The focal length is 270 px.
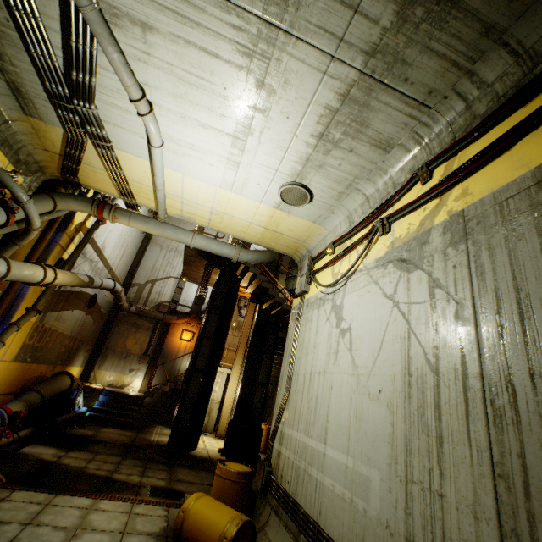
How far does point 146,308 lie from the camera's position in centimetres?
1867

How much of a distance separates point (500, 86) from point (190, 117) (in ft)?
16.1

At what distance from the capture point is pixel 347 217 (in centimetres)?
673

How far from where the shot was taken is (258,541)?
541 centimetres

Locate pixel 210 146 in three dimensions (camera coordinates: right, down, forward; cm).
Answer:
(-130, -266, 580)

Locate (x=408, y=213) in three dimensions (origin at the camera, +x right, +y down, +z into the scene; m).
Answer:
(2.33, -0.97, 4.59)

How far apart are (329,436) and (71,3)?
778 cm

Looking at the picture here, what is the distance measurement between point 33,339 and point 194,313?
9682mm

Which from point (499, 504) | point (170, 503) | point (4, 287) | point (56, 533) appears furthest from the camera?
point (4, 287)

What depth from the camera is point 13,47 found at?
4.68 meters

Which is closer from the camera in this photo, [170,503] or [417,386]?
[417,386]

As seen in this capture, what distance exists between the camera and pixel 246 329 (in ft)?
57.9

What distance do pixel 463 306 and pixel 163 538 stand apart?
630 centimetres

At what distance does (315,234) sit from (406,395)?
519 cm

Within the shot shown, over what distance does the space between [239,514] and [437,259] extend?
5.13 meters

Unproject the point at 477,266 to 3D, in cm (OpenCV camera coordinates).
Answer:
(240, -5, 315)

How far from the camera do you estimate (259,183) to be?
6512 millimetres

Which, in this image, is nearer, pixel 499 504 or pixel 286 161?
pixel 499 504

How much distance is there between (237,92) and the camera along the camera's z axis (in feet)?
15.1

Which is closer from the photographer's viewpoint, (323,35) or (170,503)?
(323,35)

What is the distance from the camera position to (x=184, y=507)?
4727 millimetres

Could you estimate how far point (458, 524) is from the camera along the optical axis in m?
2.54

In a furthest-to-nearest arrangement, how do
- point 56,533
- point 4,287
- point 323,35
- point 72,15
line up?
point 4,287
point 56,533
point 72,15
point 323,35
